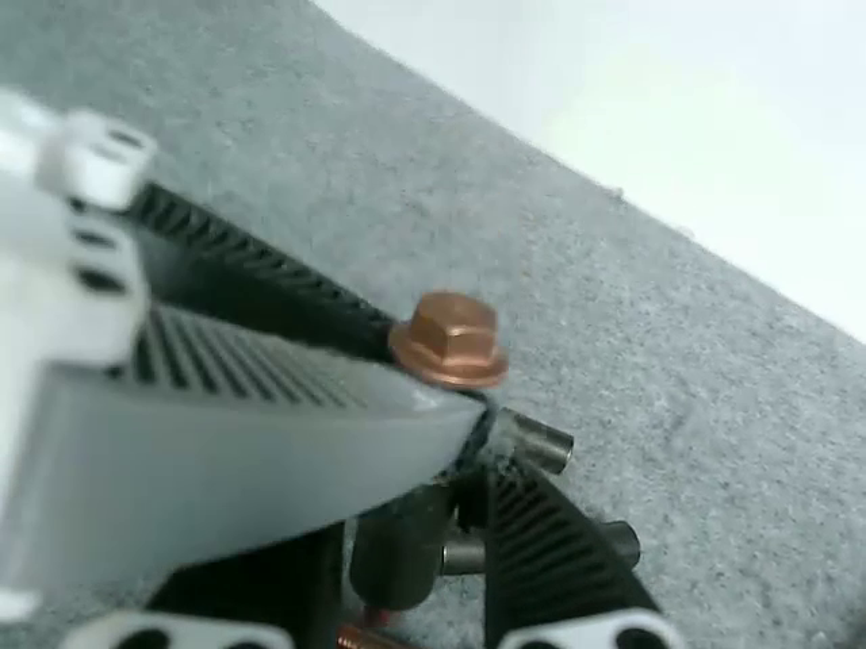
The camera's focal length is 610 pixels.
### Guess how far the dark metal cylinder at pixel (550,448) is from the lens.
Roughly 249 mm

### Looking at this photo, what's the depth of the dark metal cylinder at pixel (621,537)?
Roughly 224 mm

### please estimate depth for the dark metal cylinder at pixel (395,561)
Roughly 117 mm

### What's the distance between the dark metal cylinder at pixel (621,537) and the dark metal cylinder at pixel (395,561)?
Roughly 134 mm

